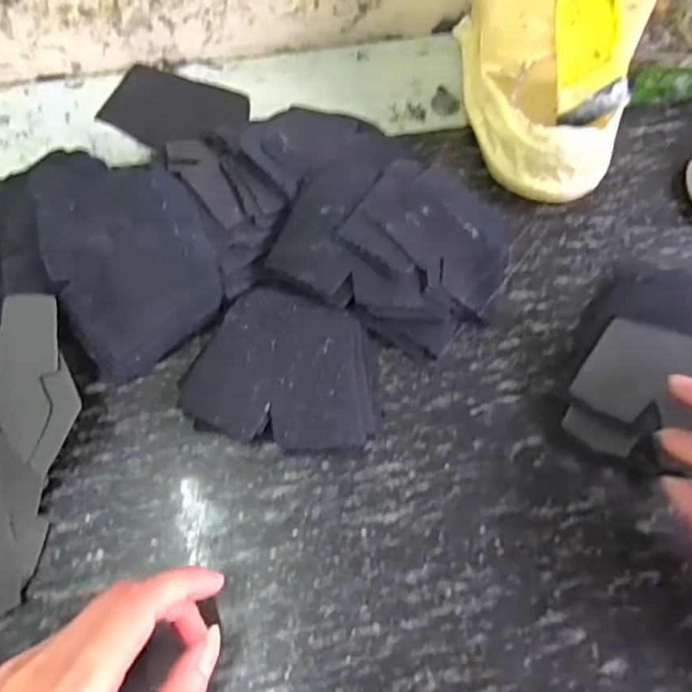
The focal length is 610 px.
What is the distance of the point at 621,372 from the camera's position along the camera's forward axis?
0.346 metres

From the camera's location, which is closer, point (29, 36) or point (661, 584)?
point (661, 584)

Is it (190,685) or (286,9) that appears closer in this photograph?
(190,685)

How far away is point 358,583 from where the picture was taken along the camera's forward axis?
32.8 cm

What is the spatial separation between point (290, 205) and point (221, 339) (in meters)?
0.095

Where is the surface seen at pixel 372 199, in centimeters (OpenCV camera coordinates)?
(1.6, -9.0, 36.4)

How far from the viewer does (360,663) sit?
1.035ft

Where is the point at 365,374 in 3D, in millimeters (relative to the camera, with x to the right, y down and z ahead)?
(11, 14, 350)

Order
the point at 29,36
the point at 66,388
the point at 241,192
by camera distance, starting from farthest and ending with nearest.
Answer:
the point at 29,36
the point at 241,192
the point at 66,388

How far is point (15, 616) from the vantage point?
0.313 meters

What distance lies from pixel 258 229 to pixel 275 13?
21.7cm

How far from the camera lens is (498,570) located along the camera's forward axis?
335 millimetres

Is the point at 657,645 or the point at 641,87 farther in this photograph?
the point at 641,87

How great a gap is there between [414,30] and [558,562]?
42.9cm

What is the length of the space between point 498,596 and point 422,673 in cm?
5.4

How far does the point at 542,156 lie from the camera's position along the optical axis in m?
0.381

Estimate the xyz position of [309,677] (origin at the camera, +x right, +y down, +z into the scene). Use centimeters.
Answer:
(-1.8, 15.9, 31.2)

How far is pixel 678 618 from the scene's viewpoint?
33.0 centimetres

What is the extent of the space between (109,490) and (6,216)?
6.55 inches

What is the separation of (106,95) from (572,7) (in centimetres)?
34.3

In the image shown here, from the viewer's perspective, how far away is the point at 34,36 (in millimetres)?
442

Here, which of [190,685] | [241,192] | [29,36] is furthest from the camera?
[29,36]

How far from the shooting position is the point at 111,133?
448 mm
